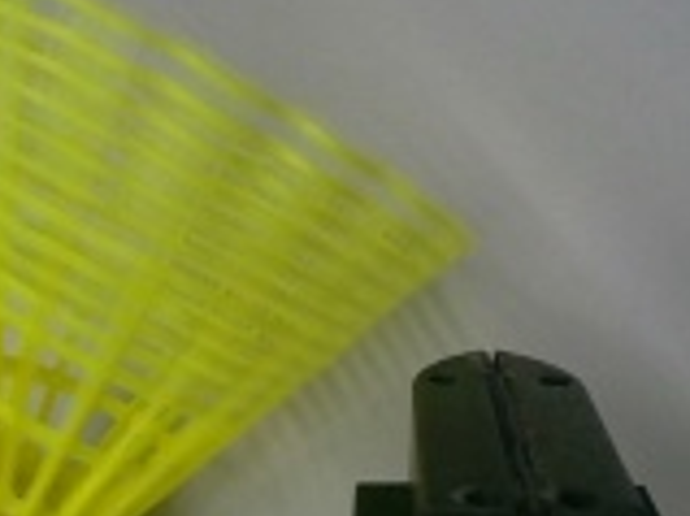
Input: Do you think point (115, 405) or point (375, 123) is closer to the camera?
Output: Point (115, 405).
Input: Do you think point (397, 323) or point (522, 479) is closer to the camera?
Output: Point (522, 479).
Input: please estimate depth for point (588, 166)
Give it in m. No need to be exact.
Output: 0.14 m.
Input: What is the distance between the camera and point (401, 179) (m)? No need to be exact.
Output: 0.15 m.
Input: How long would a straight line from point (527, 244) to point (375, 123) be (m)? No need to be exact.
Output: 0.03 m.
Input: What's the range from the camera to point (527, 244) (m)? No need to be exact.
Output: 0.14 m.
